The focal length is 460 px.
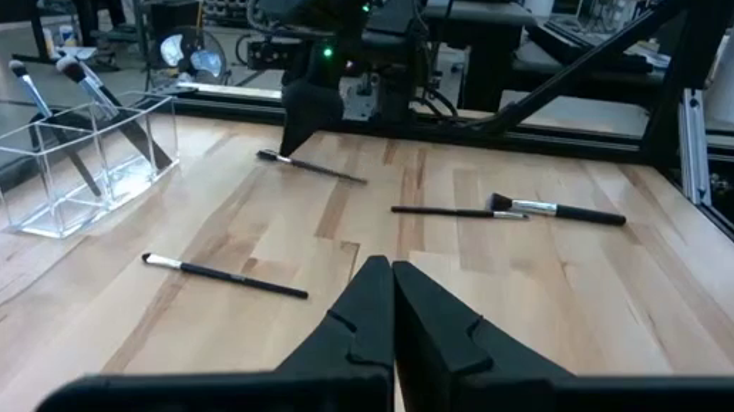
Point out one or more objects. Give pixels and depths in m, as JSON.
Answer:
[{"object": "holder", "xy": [81, 158], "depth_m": 0.410}, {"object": "dark brush", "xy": [315, 164], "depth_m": 0.553}]

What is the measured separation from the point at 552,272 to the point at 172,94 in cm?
59.9

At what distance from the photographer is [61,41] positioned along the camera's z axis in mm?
3613

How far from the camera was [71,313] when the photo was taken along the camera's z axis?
0.308 meters

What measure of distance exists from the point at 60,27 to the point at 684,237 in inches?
174.56

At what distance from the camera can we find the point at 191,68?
3067 millimetres

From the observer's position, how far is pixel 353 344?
0.066m

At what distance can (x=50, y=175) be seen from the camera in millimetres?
383

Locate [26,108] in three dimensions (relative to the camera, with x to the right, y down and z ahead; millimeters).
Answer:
(-2345, -670, 3064)

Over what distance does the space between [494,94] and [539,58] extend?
116mm

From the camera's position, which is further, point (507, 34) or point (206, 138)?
point (507, 34)

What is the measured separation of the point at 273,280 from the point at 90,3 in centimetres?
426.9

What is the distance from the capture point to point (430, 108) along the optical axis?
66.2 centimetres

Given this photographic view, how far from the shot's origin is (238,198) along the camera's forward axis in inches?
18.45

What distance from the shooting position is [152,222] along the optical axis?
416 mm

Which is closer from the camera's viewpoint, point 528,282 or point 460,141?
point 528,282

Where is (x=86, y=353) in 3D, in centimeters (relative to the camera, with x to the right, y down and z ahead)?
(-17.4, 9.1, 27.9)

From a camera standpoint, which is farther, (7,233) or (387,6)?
(387,6)
